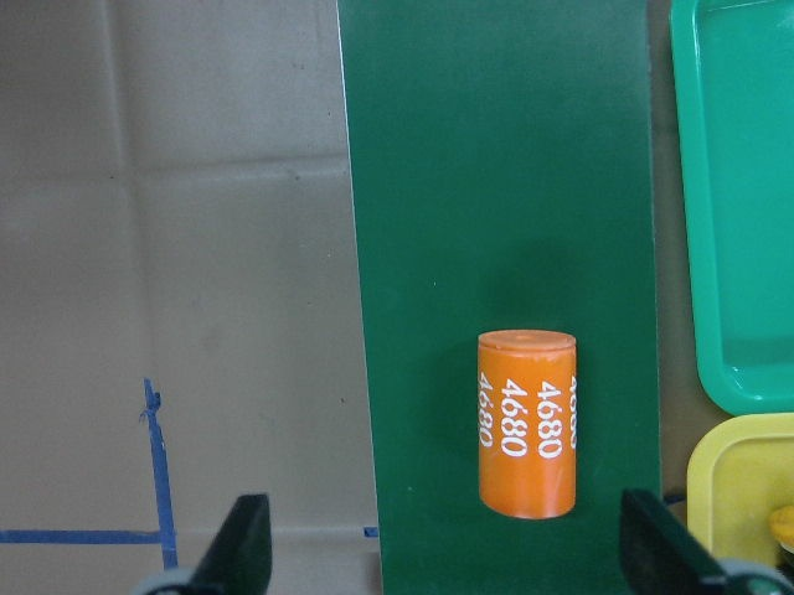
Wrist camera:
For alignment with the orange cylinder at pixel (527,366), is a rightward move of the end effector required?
yes

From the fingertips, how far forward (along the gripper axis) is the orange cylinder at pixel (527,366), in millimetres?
88 millimetres

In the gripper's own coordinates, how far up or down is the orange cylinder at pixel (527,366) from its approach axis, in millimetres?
21 millimetres up

